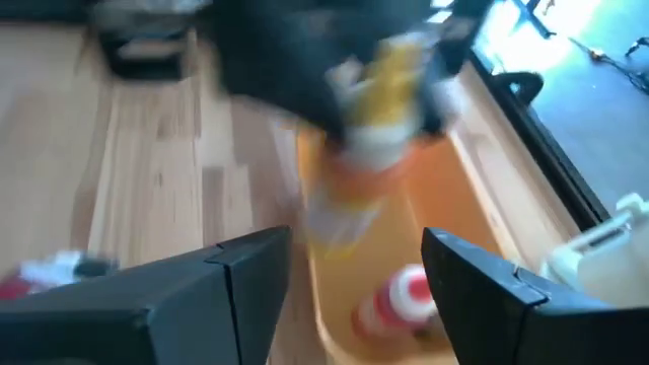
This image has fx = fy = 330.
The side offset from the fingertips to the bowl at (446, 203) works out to 99 millimeters right.
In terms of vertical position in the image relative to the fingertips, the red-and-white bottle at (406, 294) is further down.
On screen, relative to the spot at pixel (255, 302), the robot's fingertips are higher.
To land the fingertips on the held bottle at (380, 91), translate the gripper 4 millimeters right, 47 millimeters up and 4 millimeters forward.
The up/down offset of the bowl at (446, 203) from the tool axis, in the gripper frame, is 70 millimeters down.
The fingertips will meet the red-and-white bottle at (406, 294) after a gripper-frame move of 35 millimeters right, 74 millimeters down and 64 millimeters forward.
